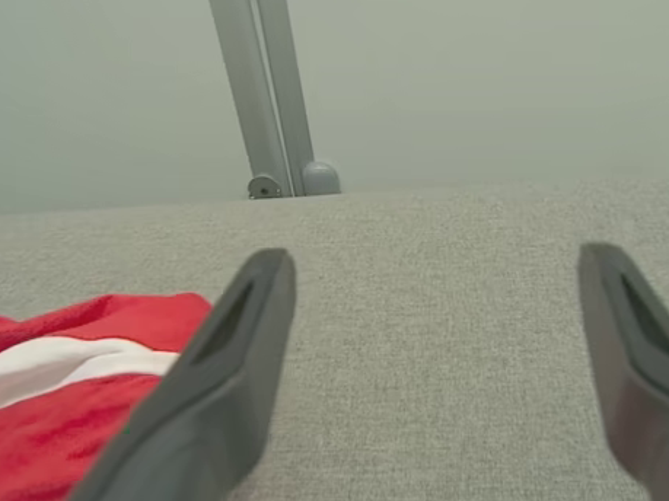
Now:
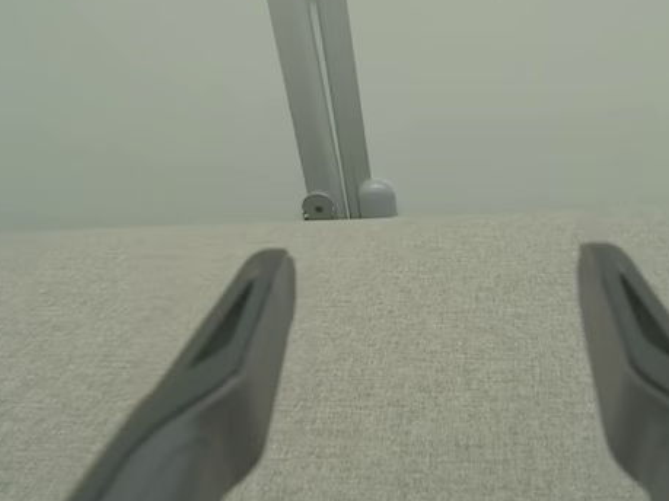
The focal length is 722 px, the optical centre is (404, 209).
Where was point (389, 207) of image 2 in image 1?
[334, 186]
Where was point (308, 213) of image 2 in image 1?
[253, 194]
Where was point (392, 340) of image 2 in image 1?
[323, 301]
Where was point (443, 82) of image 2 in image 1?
[380, 65]
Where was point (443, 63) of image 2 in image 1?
[379, 46]
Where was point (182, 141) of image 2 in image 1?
[127, 127]
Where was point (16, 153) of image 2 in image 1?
out of view
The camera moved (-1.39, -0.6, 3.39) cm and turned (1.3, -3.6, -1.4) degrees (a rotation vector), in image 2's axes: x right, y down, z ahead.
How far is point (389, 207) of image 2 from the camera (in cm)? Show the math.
Match in image 1: (334, 186)
Lens distortion: small
Corrected for the turn = (334, 186) rotated by (-1.3, 3.6, 1.4) degrees = (380, 201)
Shift in x = 380 - 389 = -9 px, too small to triangulate
Depth by eye ≈ 78.2 cm
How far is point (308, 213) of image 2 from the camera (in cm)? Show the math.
Match in image 1: (253, 194)
Lens distortion: small
Corrected for the turn = (253, 194) rotated by (-1.3, 3.6, 1.4) degrees = (300, 207)
Shift in x = 300 - 308 = -8 px, too small to triangulate
Depth by eye ≈ 78.8 cm
